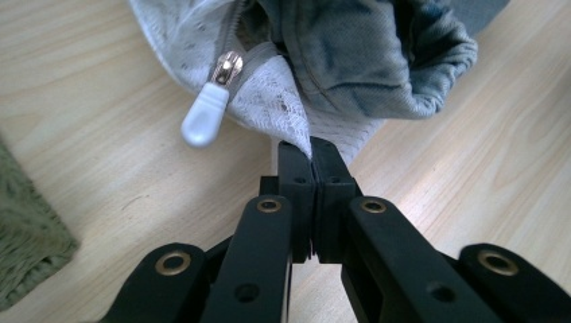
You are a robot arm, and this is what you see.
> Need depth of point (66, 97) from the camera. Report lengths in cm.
Roughly 13.7 cm.
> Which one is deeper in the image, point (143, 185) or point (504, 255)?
The farther one is point (143, 185).
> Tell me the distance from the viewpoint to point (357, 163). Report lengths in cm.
About 15.6 cm.
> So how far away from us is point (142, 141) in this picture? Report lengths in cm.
Its depth is about 13.6 cm.
